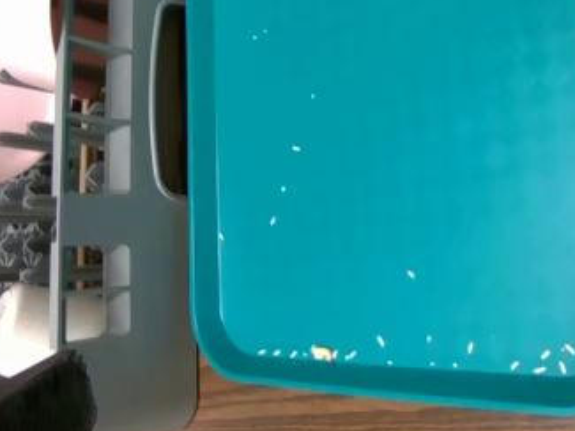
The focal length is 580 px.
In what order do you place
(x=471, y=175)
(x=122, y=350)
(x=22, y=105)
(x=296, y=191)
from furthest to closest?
(x=22, y=105), (x=122, y=350), (x=296, y=191), (x=471, y=175)

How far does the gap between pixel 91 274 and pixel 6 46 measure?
0.534ft

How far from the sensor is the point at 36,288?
41.8 centimetres

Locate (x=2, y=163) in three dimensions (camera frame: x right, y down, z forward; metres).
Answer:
(-0.228, -0.044, 0.497)

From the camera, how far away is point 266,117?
397 millimetres

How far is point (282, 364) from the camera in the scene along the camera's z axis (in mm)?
378

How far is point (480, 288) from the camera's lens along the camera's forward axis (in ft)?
0.950

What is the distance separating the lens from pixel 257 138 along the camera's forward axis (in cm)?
40.2

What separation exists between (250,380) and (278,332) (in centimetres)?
3.4

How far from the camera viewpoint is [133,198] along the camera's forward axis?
0.416m

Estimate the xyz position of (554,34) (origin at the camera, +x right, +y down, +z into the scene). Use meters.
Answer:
(0.132, -0.089, 0.264)

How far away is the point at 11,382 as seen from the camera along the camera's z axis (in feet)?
0.284

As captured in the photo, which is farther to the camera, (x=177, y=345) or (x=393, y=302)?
(x=177, y=345)

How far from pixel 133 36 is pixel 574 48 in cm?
30.0

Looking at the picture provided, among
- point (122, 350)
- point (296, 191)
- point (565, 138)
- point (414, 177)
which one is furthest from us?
point (122, 350)

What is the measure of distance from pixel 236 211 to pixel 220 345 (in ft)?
0.304

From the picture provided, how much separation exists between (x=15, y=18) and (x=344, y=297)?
0.279 m

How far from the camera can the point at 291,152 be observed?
1.249 feet

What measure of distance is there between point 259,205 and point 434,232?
0.135 meters

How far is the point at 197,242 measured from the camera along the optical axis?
42.3cm

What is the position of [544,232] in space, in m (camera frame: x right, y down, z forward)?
(0.125, 0.008, 0.267)

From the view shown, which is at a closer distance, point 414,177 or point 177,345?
point 414,177

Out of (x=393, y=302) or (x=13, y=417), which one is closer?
(x=13, y=417)
